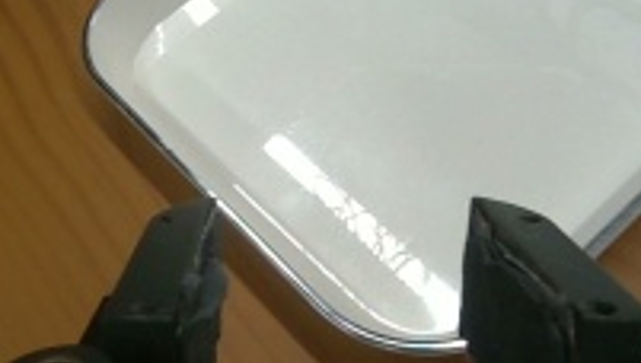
At which pixel can you see the dish, and how far away, in cm? Write "can't see it" for anything that's not in the picture.
[457, 27], 20 cm
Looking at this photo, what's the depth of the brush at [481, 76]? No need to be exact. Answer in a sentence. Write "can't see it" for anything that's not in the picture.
can't see it
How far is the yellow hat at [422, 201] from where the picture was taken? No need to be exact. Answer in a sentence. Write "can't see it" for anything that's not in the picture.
can't see it
